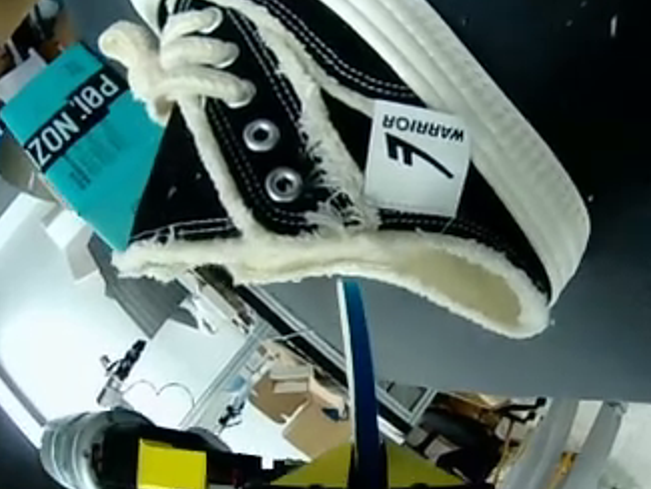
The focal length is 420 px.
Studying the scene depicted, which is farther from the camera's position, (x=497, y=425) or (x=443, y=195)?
(x=497, y=425)

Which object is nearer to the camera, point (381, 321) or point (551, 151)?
point (551, 151)

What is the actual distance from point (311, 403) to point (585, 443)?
118.2 cm

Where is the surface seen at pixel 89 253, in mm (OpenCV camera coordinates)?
(-1970, 36, 3115)

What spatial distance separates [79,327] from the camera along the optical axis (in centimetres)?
312.6

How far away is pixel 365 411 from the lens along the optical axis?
0.301 feet

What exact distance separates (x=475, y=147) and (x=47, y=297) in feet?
12.872

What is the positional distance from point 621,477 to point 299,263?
313.8 centimetres

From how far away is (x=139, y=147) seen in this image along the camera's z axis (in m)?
0.448

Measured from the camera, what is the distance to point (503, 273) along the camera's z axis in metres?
0.145

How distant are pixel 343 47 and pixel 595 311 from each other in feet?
0.611

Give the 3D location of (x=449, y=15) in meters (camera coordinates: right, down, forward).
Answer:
(0.044, -0.086, 0.135)

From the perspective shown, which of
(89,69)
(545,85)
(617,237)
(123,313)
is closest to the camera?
(545,85)

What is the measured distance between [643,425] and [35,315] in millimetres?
4451

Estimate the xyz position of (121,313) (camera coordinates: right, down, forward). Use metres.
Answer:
(-1.731, 0.545, 3.224)

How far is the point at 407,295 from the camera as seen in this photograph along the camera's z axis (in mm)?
363

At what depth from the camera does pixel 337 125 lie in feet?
0.440

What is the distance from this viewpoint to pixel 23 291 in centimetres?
306.8

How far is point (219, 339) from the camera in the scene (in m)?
3.210

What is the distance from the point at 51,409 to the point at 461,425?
3.353 metres

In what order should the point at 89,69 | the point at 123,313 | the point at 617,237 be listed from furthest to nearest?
the point at 123,313 → the point at 89,69 → the point at 617,237

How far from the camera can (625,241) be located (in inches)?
5.84

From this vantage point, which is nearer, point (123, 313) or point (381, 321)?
point (381, 321)
